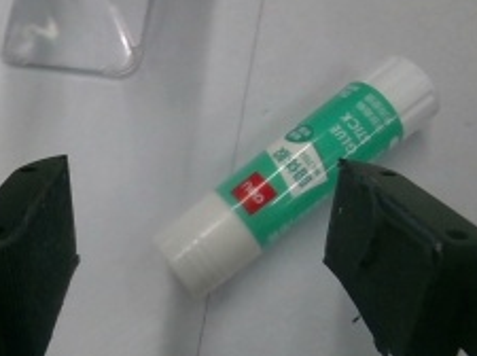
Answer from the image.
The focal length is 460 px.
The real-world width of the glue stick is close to 2.3 centimeters.
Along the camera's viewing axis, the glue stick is 13.8 centimeters out.
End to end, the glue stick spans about 9.5 centimeters.
